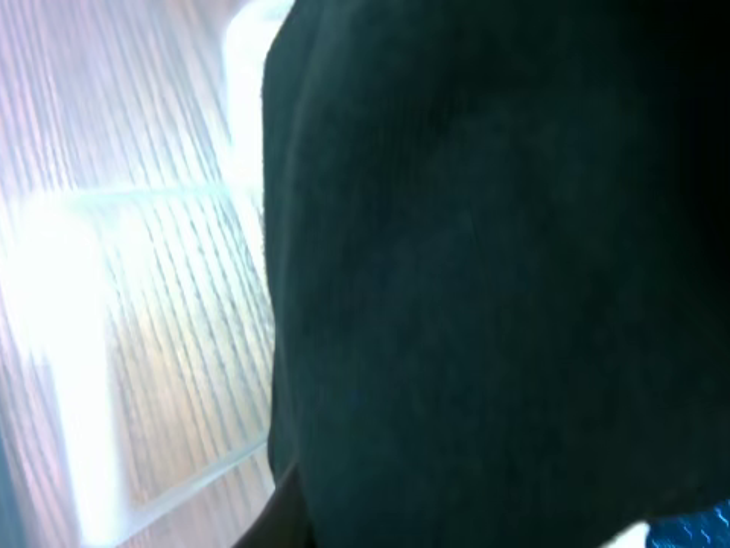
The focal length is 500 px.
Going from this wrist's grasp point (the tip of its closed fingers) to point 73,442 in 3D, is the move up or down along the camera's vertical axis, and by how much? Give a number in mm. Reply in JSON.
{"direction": "down", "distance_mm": 54}

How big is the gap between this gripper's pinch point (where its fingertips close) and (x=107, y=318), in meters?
0.195

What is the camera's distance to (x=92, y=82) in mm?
228

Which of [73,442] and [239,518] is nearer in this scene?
[239,518]

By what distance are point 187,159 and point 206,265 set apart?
48 millimetres

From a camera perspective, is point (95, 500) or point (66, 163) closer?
point (66, 163)

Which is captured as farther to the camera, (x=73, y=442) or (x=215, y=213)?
(x=73, y=442)

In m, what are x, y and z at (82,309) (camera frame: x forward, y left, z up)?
(0.246, 0.141, -0.018)

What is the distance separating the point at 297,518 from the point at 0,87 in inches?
11.07

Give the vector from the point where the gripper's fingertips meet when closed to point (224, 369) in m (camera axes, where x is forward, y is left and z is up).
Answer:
(0.133, 0.065, -0.009)

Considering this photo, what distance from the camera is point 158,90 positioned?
0.717 feet

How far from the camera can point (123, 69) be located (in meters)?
0.222

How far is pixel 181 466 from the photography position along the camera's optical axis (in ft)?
0.788

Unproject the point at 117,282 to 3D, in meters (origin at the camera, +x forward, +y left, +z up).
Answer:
(0.238, 0.119, -0.004)

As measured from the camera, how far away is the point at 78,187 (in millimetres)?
238

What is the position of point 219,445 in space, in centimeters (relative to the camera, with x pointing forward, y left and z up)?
(23.3, 6.8, -8.1)

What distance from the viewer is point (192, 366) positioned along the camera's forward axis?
23.2cm

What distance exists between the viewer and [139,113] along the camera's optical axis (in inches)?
8.78

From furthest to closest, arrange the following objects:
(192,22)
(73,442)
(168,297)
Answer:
(73,442) > (168,297) > (192,22)

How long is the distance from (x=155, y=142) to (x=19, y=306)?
121mm

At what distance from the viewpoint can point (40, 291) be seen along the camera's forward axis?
0.252 m

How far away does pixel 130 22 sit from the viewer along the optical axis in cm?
21.8

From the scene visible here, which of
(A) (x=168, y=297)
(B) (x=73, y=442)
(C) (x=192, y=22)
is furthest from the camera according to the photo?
(B) (x=73, y=442)

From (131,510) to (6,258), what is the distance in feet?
0.478

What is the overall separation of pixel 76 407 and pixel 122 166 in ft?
0.415
